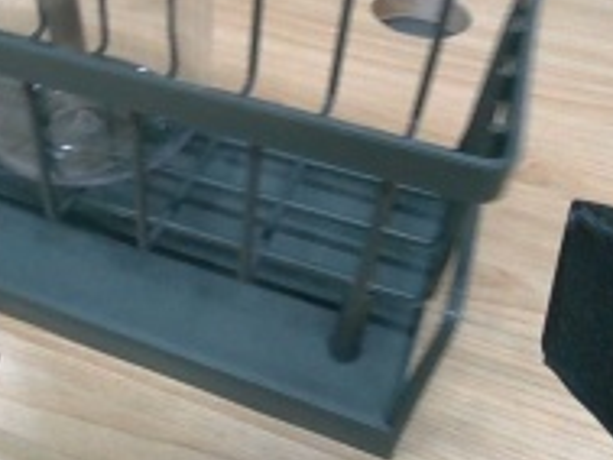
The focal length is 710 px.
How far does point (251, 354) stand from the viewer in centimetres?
19.8

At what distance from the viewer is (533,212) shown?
0.274 metres

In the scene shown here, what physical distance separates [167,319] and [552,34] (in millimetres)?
260

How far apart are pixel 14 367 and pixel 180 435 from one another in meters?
0.054

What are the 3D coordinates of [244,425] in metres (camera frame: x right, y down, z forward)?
(-0.018, 0.055, 0.198)

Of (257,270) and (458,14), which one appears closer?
(257,270)

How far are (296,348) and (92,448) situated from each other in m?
0.062

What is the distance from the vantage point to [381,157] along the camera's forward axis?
13.1 centimetres

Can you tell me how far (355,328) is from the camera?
18.5 cm

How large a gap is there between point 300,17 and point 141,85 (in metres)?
0.234

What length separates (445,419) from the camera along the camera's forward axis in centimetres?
20.9

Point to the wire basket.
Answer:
[192,289]

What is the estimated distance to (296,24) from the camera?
1.141ft

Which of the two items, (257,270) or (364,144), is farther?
(257,270)

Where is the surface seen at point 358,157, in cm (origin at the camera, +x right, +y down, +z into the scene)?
(0.9, -1.3, 13.2)

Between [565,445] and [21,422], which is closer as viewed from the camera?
[21,422]

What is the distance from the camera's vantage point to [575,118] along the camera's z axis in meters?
0.318

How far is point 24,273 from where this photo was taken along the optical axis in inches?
8.14
